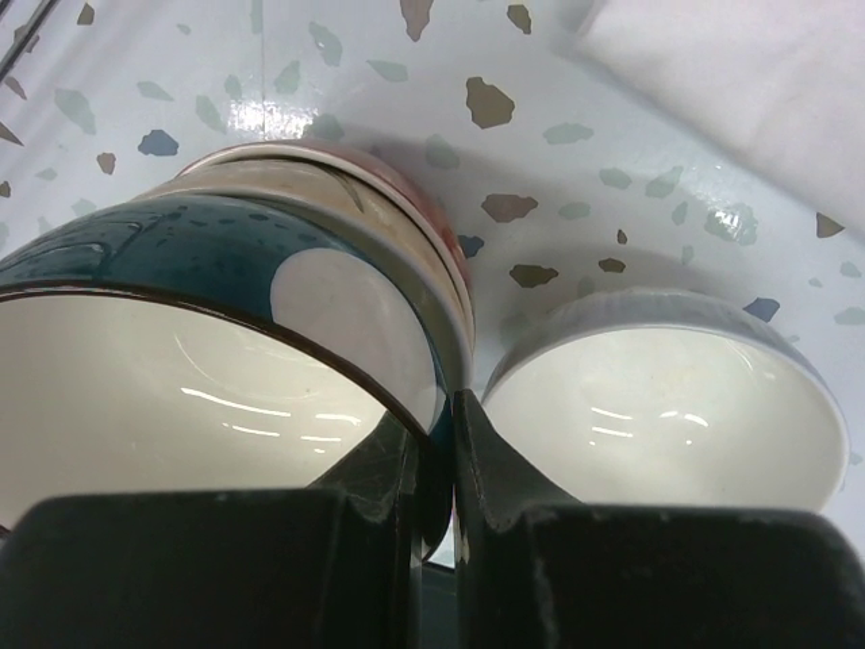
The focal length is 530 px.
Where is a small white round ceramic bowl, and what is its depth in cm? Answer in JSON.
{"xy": [644, 398], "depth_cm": 23.5}
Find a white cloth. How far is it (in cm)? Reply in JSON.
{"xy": [761, 73], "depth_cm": 14.3}
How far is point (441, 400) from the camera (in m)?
0.114
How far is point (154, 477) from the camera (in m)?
0.160
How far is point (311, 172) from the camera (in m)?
0.144
